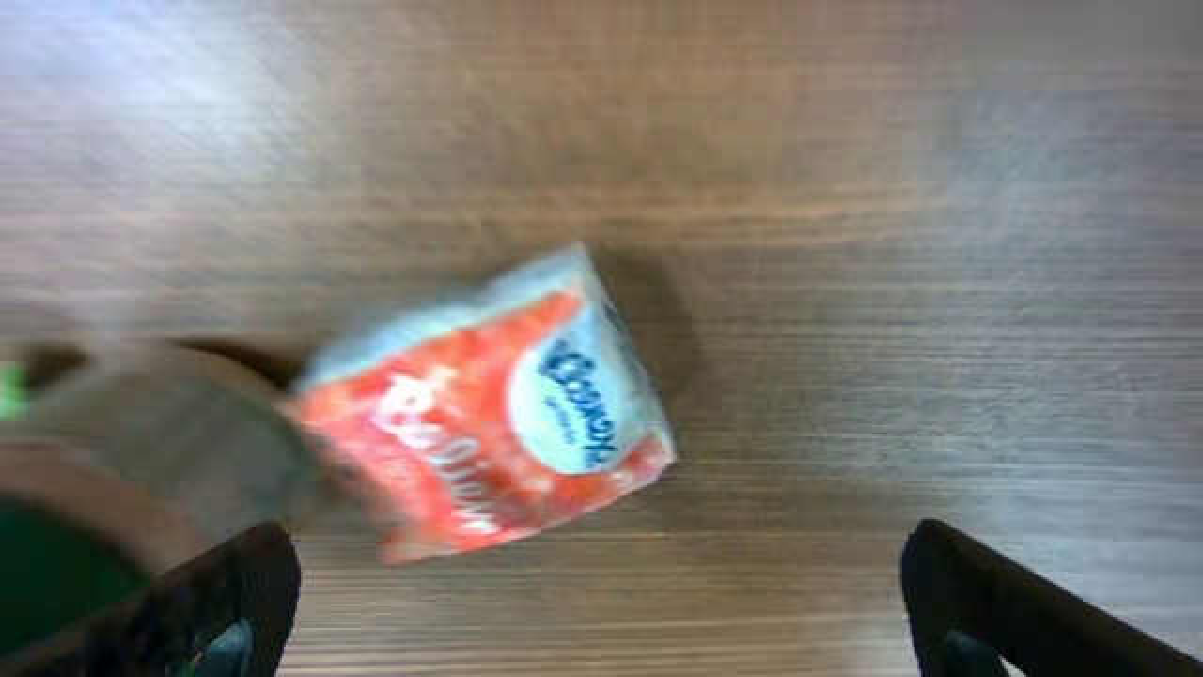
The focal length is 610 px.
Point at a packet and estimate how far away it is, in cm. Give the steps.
Location: (478, 403)
Endpoints: (342, 473), (636, 354)
Size in the image = sqrt((636 - 342)^2 + (473 - 354)^2) = 317 px
Actual size ≈ 7.1 cm
Depth = focal length * actual size / size in the image = 610 * 7.1 / 317 = 13.7 cm
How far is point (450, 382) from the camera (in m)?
0.123
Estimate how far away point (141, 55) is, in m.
0.127
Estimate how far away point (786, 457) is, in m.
0.166
